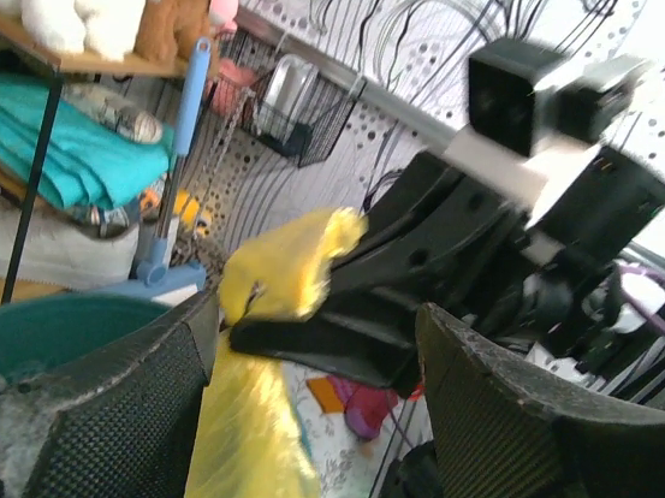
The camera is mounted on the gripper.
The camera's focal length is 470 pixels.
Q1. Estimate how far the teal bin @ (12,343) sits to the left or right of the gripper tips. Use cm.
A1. left: 21.2

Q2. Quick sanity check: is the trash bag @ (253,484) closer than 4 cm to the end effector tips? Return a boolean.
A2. False

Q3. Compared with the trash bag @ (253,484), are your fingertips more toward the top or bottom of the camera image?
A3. Top

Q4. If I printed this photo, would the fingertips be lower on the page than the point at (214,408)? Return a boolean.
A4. False

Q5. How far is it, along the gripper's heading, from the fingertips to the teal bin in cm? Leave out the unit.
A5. 6.7

